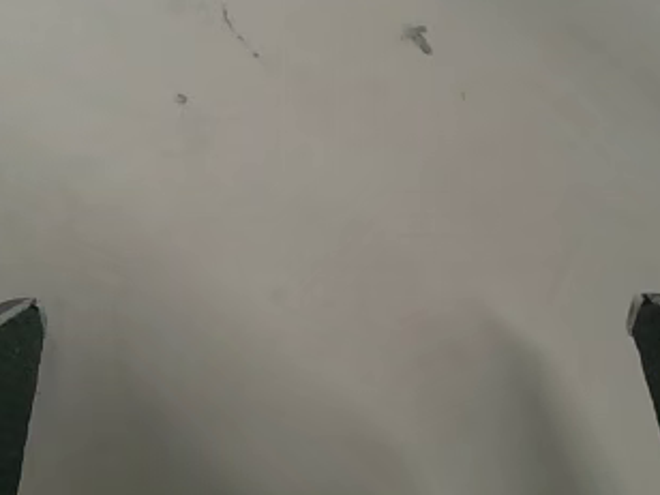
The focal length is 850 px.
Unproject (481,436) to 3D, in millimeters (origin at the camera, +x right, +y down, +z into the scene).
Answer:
(20, 26, 116)

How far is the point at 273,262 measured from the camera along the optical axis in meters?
0.128

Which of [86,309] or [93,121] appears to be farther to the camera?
[93,121]

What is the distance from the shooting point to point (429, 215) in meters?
0.139

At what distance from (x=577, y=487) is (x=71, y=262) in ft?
0.249

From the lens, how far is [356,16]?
0.169 m

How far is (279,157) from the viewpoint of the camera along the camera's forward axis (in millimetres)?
141

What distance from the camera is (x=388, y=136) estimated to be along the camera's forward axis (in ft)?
0.489

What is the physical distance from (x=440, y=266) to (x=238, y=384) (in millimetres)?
38

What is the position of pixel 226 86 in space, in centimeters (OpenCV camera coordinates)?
(-1.8, -2.8, 14.9)

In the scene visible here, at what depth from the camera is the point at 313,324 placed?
0.122m

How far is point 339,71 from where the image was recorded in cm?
15.7

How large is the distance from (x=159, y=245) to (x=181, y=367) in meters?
0.021

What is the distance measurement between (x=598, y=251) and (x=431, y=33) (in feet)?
0.188

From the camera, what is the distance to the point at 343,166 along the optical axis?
0.143m

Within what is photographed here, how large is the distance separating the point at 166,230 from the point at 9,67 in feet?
0.144

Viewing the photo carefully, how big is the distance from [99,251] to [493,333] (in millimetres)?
59

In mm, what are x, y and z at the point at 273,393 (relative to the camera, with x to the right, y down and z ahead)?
(-8, 20, 114)

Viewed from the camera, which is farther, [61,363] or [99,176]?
[99,176]

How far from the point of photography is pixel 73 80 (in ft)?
0.471
